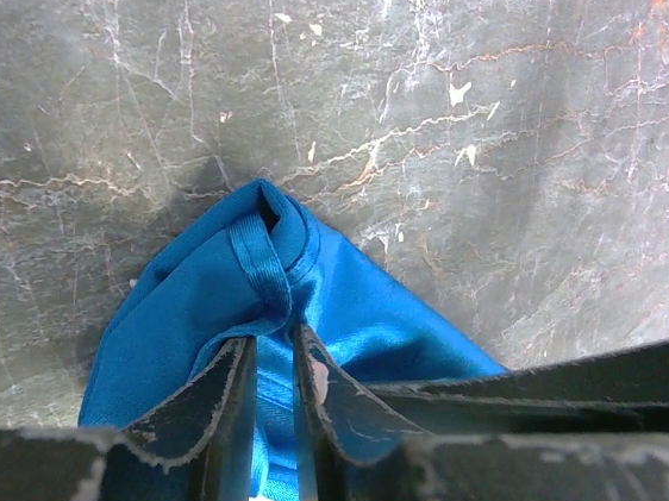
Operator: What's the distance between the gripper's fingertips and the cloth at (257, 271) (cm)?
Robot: 3.3 centimeters
